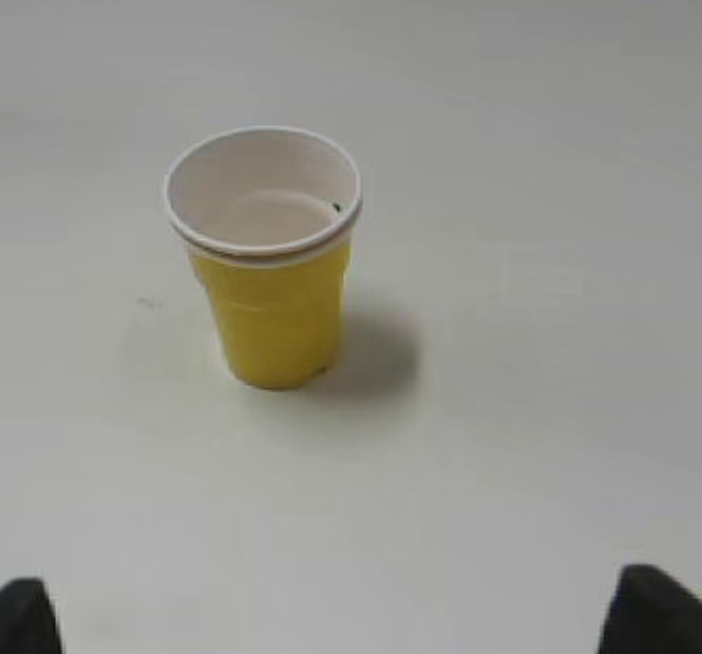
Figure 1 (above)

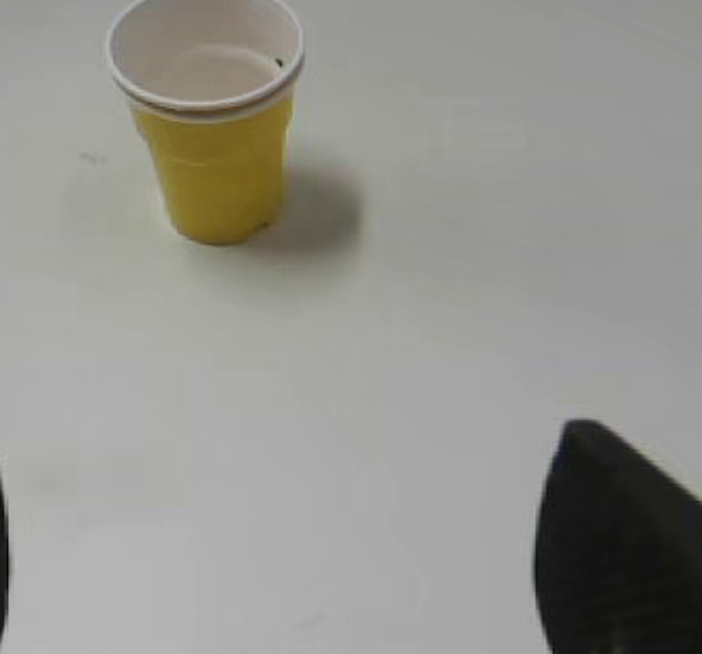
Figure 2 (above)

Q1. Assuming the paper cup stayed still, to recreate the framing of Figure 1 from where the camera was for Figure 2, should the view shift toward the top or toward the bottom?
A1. toward the top

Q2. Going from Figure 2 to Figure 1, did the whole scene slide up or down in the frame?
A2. down

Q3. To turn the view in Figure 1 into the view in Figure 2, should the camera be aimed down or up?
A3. down

